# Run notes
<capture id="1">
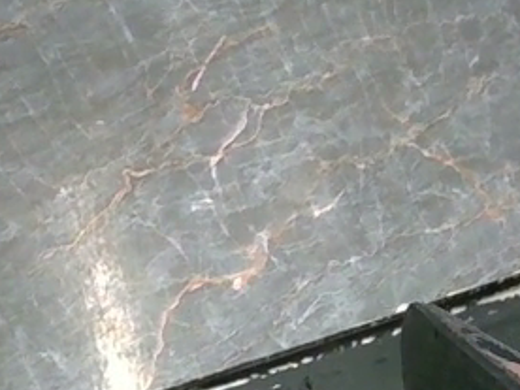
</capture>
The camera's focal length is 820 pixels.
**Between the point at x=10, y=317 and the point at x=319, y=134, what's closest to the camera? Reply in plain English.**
The point at x=10, y=317 sits closer.

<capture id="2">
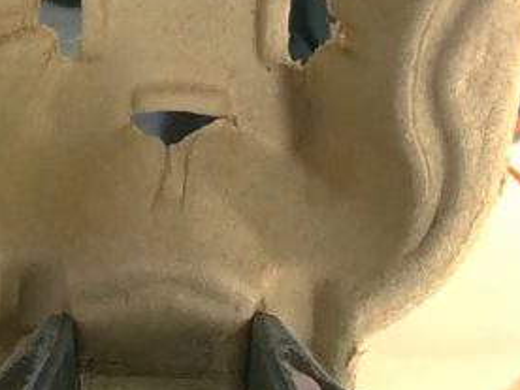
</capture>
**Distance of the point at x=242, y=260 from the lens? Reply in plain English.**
I'd estimate 14.1 centimetres.

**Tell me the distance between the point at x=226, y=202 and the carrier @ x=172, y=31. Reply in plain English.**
About 3.5 centimetres.

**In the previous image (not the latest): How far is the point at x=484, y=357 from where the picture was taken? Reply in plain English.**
Somewhere near 11.5 centimetres.

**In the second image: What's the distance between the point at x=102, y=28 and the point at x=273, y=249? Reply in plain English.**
~5.3 centimetres

